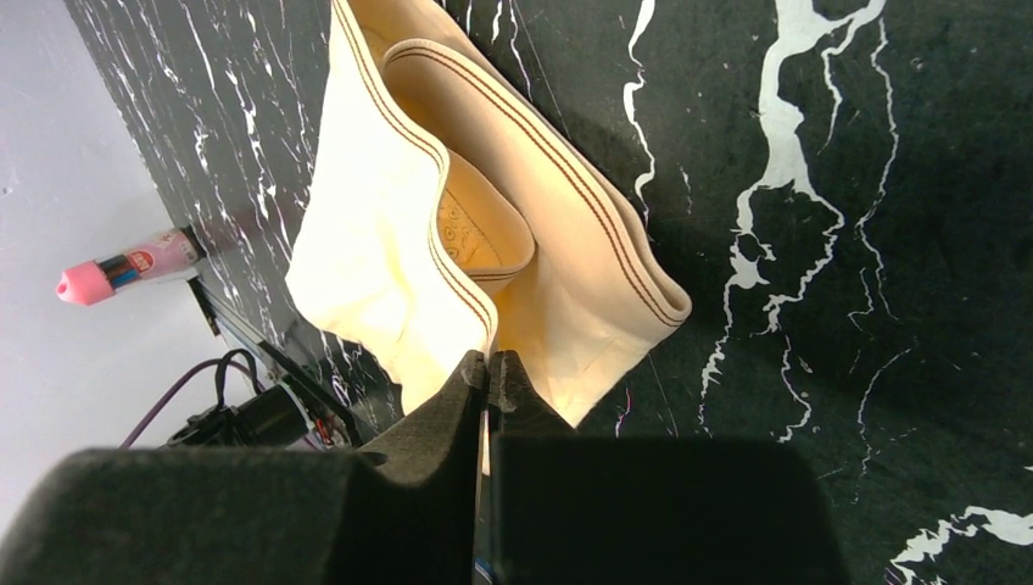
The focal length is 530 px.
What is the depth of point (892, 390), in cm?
12.3
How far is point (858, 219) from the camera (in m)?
0.11
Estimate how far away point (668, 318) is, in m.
0.15
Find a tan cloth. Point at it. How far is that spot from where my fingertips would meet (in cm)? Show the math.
Where the fingertips would meet: pixel (489, 360), depth: about 14.9 cm
Tan cloth: pixel (392, 226), depth: about 21.1 cm
Ahead = object depth - fingertip depth = 21.1 - 14.9 = 6.2 cm
Right of the fingertips: about -4.2 cm
Down from the fingertips: about -4.6 cm
Straight-line distance = sqrt(ahead^2 + right^2 + down^2) = sqrt(6.2^2 + (-4.2)^2 + (-4.6)^2) = 8.8 cm
